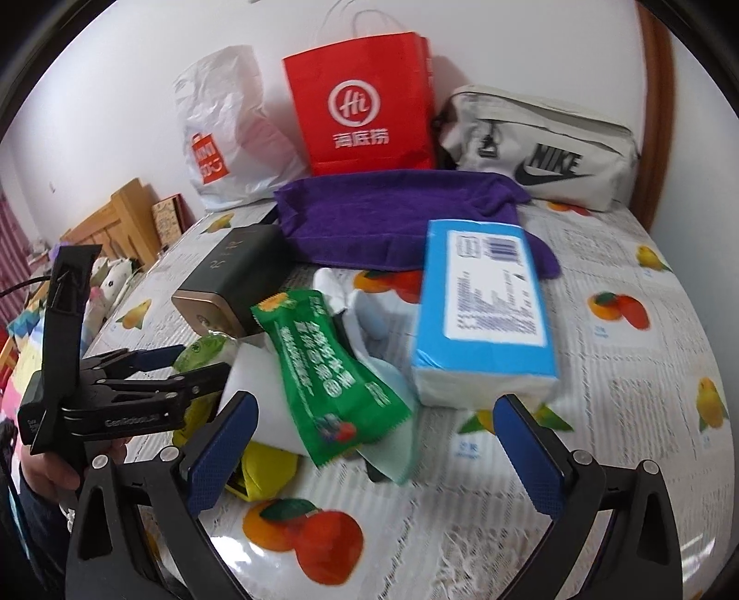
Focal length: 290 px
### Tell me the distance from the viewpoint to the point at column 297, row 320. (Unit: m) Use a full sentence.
Seen from the camera, the point at column 297, row 320 lies at a depth of 0.183 meters.

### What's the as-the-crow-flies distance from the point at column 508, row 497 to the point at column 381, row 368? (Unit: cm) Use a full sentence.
The distance from the point at column 508, row 497 to the point at column 381, row 368 is 11.8 centimeters.

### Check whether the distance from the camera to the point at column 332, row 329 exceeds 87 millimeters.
Yes.

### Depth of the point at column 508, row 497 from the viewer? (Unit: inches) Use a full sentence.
The point at column 508, row 497 is at a depth of 5.4 inches.

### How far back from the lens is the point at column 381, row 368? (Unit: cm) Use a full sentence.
The point at column 381, row 368 has a depth from the camera of 16.7 centimeters.

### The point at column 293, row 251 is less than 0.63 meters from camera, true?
Yes.

